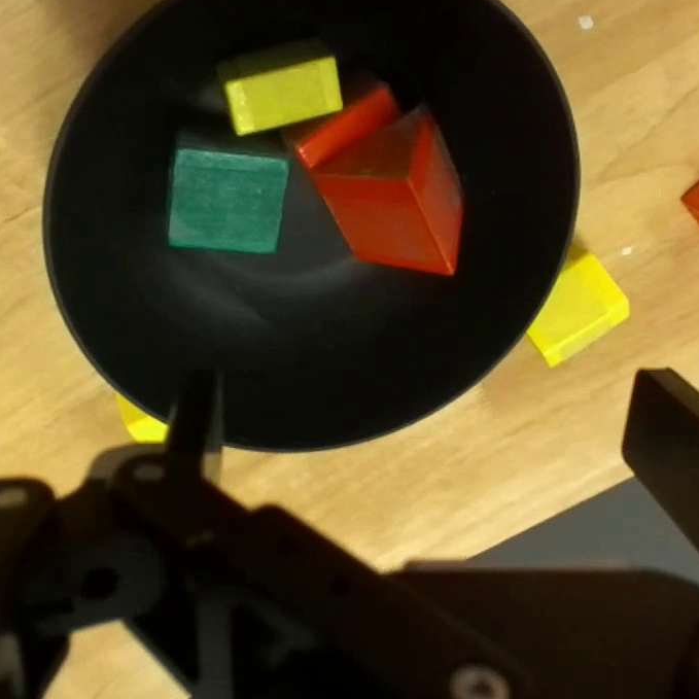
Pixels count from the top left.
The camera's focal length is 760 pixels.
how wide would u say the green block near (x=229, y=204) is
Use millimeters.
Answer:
Maybe 40 mm.
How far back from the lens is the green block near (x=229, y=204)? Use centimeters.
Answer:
Estimated at 26.5 cm.
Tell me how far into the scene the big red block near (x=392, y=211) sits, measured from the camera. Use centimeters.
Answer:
It's 25.1 cm away.
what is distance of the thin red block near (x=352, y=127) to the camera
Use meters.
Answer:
Depth: 0.257 m.
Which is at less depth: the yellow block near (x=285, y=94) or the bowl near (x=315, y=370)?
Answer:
The yellow block is closer.
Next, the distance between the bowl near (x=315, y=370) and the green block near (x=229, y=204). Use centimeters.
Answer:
Estimated: 7.8 cm.
